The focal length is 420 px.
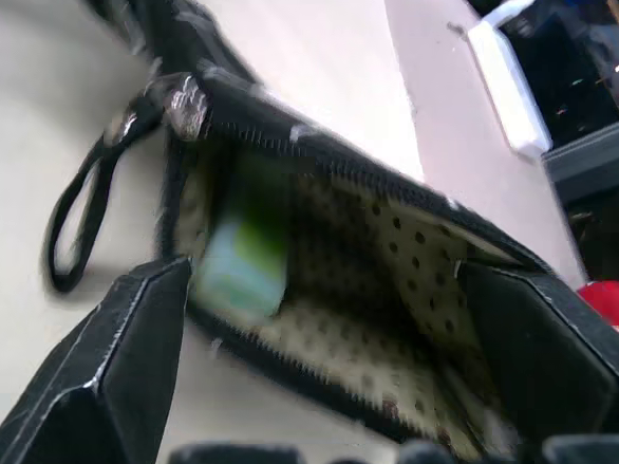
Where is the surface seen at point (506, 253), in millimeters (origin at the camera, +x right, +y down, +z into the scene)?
(39, 4, 85)

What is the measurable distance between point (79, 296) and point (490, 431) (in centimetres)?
11.8

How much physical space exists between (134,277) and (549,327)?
0.074m

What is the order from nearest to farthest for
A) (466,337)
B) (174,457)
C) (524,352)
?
(174,457) → (524,352) → (466,337)

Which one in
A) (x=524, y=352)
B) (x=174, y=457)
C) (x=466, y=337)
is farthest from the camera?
(x=466, y=337)

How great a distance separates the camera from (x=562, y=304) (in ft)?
0.235

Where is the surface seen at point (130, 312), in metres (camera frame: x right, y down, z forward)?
(-0.029, 0.013, 0.068)

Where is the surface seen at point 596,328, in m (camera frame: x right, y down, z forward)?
(0.046, 0.015, 0.068)

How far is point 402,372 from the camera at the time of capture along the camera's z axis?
110mm

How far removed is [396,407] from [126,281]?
68 millimetres

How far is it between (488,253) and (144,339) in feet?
0.224

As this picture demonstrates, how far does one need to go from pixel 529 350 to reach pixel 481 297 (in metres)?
0.016

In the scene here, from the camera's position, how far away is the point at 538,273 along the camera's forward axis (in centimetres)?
8.2

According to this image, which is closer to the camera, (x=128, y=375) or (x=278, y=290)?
(x=128, y=375)

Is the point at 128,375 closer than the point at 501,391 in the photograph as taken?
Yes

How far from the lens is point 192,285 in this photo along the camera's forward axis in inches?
4.19

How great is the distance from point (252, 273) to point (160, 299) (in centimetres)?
4.8

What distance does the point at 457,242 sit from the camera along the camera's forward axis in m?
0.092

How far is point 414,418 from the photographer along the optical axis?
0.324 feet

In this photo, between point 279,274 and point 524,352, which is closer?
point 524,352

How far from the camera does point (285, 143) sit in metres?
0.086

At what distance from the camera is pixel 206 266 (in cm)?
11.5

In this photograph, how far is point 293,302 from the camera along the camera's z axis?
0.406 feet
